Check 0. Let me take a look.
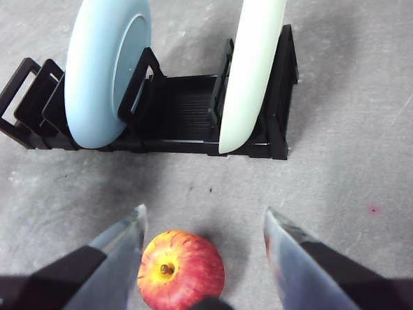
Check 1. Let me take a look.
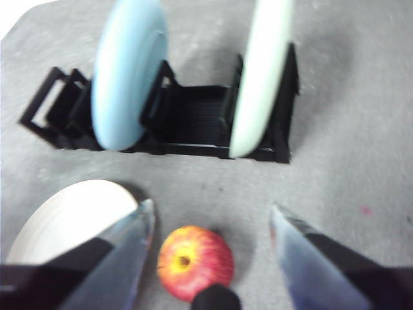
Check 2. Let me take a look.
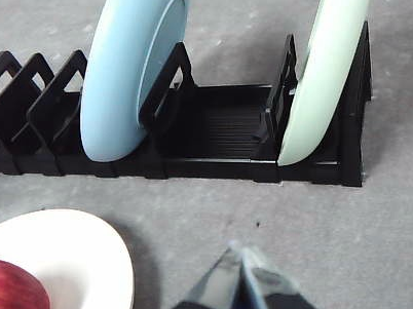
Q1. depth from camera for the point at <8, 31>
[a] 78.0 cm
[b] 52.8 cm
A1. a

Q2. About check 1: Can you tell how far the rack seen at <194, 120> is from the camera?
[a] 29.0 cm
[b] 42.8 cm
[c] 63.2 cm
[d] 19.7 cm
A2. b

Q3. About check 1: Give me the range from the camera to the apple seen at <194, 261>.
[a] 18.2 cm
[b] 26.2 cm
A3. b

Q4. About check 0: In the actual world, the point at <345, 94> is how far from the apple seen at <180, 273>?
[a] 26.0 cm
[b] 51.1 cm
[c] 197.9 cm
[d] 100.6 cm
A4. a

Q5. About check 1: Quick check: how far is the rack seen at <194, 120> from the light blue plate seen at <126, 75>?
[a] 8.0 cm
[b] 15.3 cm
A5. b

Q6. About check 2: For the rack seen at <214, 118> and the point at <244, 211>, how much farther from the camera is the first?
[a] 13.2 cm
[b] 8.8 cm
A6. b

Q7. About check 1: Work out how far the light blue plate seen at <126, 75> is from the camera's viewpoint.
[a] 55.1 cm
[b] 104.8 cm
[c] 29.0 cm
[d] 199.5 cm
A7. c

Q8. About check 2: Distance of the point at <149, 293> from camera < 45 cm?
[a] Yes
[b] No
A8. a

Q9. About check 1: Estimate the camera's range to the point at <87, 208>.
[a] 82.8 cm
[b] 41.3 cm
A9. b

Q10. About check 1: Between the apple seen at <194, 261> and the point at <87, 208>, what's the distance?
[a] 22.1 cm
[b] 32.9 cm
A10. a

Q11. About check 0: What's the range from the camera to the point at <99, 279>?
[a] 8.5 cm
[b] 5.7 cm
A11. a

